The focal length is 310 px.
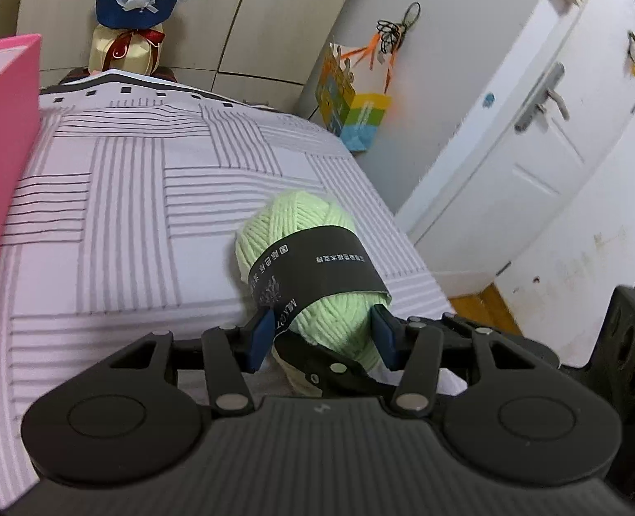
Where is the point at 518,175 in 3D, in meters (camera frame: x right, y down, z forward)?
(0.589, -0.233, 0.736)

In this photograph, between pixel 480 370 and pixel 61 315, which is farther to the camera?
pixel 61 315

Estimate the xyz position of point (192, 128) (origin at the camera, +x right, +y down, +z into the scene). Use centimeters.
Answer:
(-14.3, -14.6, 30.8)

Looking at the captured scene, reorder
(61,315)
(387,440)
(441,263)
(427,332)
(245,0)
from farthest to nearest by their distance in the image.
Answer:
(441,263), (245,0), (61,315), (427,332), (387,440)

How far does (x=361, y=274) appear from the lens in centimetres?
15.6

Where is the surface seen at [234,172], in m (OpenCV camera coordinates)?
(-0.082, -0.083, 0.286)

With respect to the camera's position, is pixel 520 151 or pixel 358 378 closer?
pixel 358 378

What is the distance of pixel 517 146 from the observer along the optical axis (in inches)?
25.08

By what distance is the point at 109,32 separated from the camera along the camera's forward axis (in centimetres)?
42.4

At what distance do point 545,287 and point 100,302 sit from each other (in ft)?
5.21

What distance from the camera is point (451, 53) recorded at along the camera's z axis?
0.53 m

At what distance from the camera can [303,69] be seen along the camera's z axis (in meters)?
0.96

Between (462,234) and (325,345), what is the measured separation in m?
0.89

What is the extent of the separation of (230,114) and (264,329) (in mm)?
359

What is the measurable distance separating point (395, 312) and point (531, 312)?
1386 millimetres

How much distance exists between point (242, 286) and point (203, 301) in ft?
0.11

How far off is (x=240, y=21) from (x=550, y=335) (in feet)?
5.88

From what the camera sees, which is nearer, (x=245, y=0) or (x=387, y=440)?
(x=387, y=440)

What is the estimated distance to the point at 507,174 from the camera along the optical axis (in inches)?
28.17

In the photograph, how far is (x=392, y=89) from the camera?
687mm

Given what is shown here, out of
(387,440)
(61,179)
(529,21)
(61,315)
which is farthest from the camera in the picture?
(529,21)

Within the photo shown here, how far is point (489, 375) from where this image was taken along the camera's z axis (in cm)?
6.3

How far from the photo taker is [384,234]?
1.116 ft
